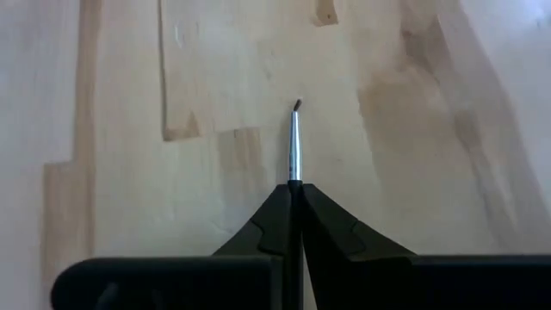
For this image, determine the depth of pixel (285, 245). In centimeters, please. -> 6.3 centimeters
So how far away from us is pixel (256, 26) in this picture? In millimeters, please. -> 135 millimeters
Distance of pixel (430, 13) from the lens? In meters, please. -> 0.129 meters
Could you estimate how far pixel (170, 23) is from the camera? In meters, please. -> 0.140 meters
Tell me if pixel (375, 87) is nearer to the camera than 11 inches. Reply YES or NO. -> YES
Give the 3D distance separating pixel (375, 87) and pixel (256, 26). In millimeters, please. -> 63 millimeters
